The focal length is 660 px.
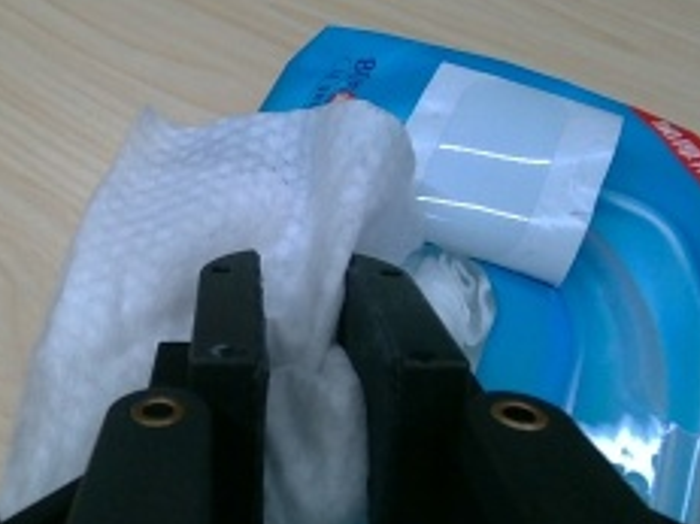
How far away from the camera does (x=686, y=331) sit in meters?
0.150

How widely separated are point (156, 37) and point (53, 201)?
3.70 inches

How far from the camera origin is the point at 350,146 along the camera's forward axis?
0.387ft

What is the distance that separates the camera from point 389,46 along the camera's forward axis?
0.556 feet

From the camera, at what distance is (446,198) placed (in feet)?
0.478

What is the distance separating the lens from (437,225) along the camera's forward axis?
0.142 meters

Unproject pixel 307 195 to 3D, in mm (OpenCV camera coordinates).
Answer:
(-8, -12, 119)

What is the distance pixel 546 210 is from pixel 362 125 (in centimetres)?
5.0

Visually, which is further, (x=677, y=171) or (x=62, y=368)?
(x=677, y=171)

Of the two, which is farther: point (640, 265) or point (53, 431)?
point (640, 265)

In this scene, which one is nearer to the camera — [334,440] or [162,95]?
[334,440]

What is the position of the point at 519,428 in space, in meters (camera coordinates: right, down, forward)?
(0.016, 0.017, 0.070)

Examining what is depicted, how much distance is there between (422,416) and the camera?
7.6 cm

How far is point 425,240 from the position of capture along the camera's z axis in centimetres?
14.4

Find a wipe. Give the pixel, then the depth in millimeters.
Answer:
(228, 219), 118 millimeters

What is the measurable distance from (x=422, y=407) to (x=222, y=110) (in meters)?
0.196

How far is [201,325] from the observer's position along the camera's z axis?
79mm

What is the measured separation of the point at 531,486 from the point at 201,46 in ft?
0.808
